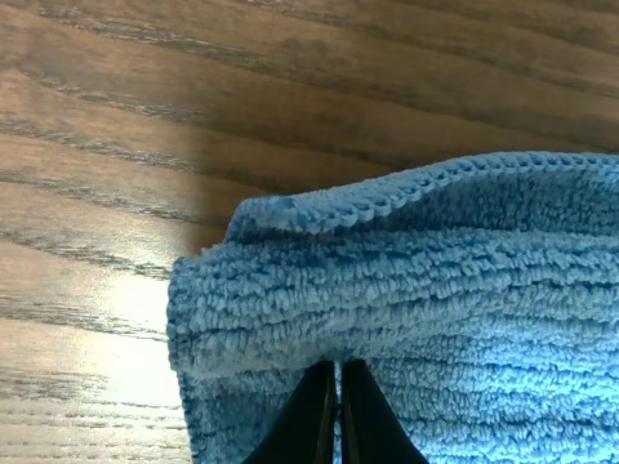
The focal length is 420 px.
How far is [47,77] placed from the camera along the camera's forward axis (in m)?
0.08

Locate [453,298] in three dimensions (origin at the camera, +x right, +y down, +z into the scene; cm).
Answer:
(2.9, 1.3, 8.2)

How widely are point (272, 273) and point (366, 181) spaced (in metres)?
0.03

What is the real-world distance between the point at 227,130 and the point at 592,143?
3.02 inches

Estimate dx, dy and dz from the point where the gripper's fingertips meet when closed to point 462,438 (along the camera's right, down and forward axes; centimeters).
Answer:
(3.2, 1.5, 0.2)

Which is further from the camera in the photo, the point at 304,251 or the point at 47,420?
the point at 47,420

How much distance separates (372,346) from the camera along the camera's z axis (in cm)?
8.5

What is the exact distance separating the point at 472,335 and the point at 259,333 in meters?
0.05

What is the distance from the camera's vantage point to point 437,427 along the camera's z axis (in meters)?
0.10

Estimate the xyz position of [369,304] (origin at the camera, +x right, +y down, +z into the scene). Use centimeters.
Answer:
(1.1, 1.4, 7.9)

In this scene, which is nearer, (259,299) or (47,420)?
(259,299)

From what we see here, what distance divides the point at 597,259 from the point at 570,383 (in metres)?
0.03

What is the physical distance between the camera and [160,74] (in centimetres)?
8.0

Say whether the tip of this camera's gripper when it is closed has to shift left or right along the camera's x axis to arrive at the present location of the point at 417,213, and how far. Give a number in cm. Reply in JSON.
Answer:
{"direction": "right", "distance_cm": 1.7}

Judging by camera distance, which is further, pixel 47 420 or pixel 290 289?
pixel 47 420

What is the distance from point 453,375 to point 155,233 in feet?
0.23

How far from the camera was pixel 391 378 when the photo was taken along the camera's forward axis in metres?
0.09

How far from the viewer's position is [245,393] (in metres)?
0.09

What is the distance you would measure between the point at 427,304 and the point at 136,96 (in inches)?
2.71

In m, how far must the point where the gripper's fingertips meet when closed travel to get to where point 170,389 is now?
0.04

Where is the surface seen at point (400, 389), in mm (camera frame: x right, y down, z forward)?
(20, 35, 92)

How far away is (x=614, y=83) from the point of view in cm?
8.3

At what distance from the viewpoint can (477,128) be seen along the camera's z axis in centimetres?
8.4

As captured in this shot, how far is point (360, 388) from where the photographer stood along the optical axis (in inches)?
2.98
